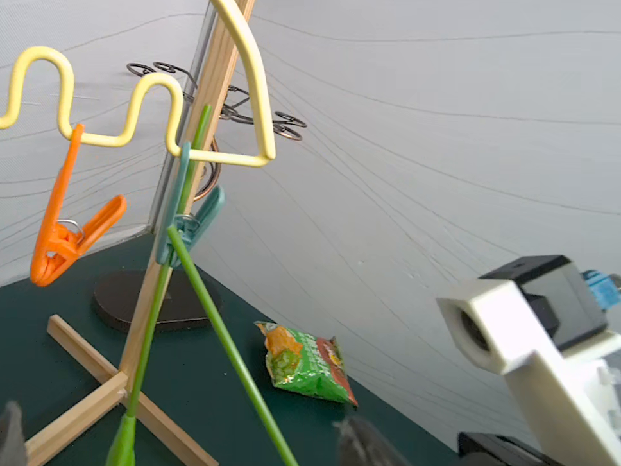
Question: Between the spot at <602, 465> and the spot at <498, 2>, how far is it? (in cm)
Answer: It's about 56.3 centimetres.

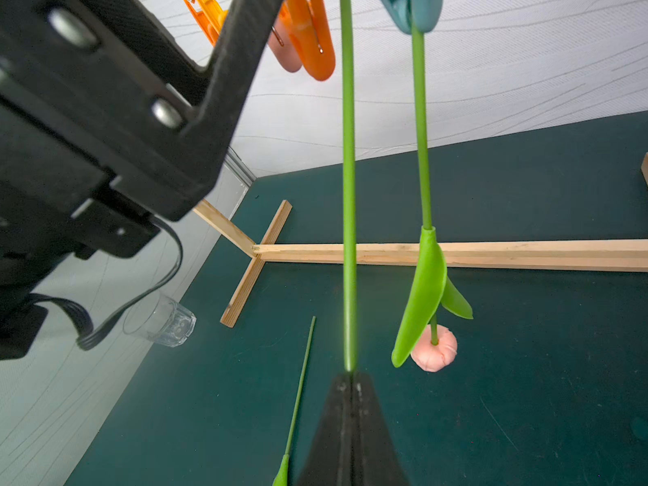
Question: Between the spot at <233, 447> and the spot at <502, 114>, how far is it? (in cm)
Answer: It's about 62.8 centimetres.

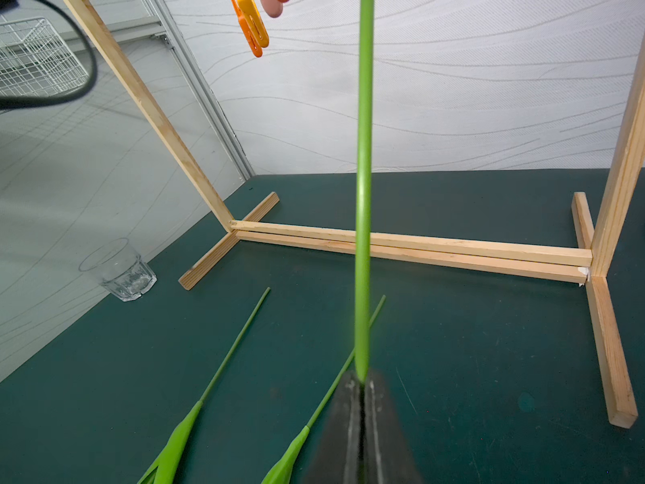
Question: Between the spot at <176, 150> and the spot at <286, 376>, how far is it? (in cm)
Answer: It's about 39.3 centimetres.

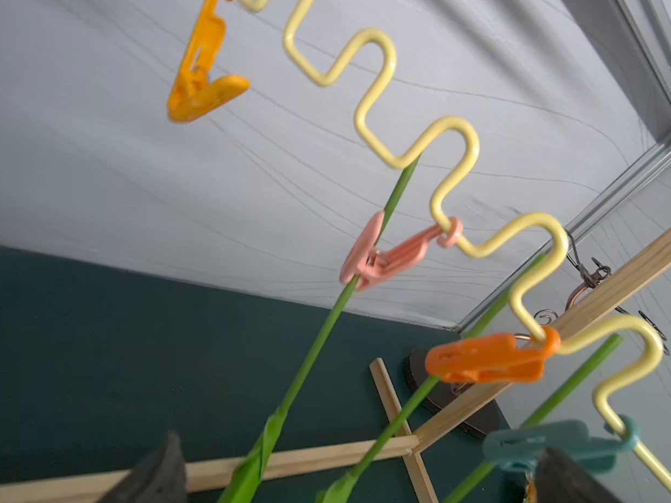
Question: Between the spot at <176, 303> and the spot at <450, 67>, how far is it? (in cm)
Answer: It's about 44.0 centimetres.

